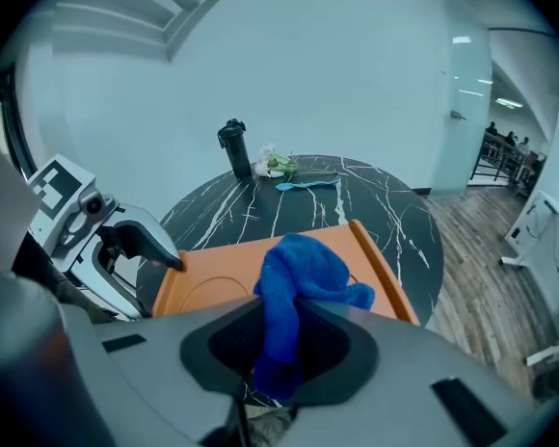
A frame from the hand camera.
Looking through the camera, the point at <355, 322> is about 60 mm away.
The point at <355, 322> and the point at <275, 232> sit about 237 mm from each other.
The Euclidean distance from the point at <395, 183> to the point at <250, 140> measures 1035 mm.
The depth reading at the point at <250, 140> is 1037 mm.
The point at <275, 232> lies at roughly 290 mm from the camera.
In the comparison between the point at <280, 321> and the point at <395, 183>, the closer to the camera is the point at <280, 321>.
